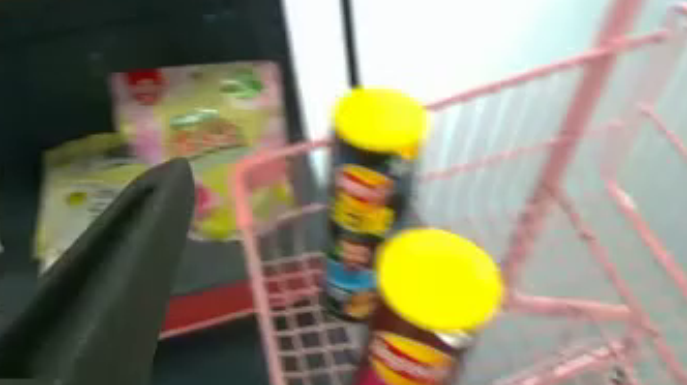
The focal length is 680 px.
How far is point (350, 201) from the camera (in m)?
0.49
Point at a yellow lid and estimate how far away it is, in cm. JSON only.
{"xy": [439, 278], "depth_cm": 34.9}
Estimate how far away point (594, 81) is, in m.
0.66
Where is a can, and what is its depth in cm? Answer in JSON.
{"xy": [381, 119], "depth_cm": 46.5}
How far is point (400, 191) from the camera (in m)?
0.49
